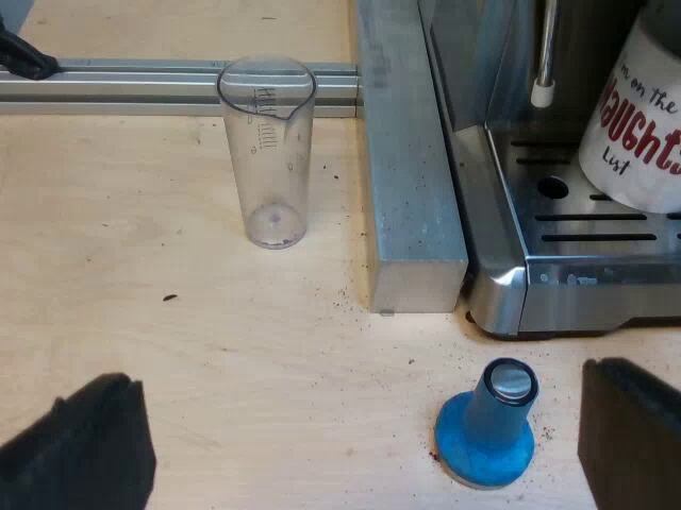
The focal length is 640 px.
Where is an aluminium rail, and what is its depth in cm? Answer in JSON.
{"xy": [160, 85], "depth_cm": 46.6}
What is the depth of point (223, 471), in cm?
32.0
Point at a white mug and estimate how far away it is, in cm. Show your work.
Pixel: (638, 121)
Edge pixels: (629, 34), (629, 206)
Size in the image = 206 - 34 = 172 px
True size ≈ 9.4 cm
Distance = focal length * true size / size in the image = 640 * 9.4 / 172 = 35.0 cm
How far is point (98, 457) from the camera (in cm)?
10.0
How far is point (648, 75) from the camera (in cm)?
32.3
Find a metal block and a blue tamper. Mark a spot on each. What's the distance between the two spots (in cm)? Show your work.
Metal block: pixel (410, 182), depth ≈ 38.3 cm
Blue tamper: pixel (487, 425), depth ≈ 29.4 cm
Difference in the image plane ≈ 12.6 cm
Depth difference = 38.3 - 29.4 = 8.9 cm
Distance = sqrt(difference in the image plane^2 + depth difference^2) = sqrt(12.6^2 + 8.9^2) = 15.4 cm
